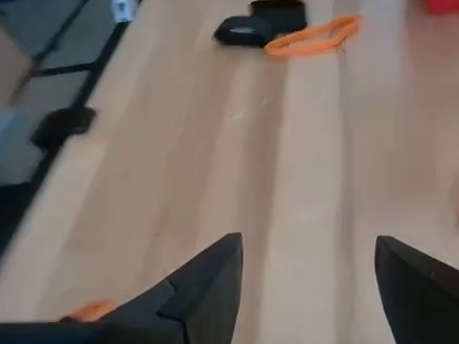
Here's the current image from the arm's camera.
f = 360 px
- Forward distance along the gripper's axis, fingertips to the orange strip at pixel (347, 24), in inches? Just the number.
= 9.1
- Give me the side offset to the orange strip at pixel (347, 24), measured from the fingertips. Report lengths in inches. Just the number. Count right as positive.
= 1.8
